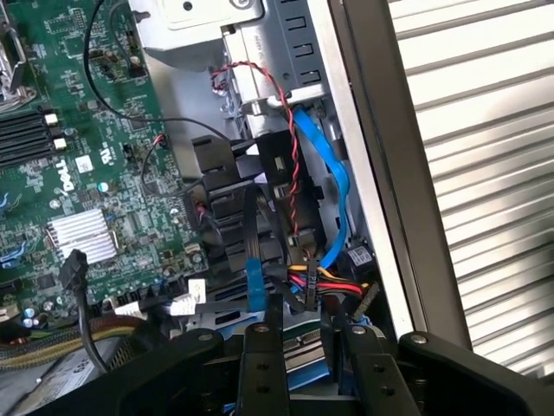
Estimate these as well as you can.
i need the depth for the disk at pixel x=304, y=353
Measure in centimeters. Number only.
20.1
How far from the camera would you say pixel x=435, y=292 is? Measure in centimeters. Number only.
19.3
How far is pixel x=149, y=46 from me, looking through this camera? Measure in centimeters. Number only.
22.4
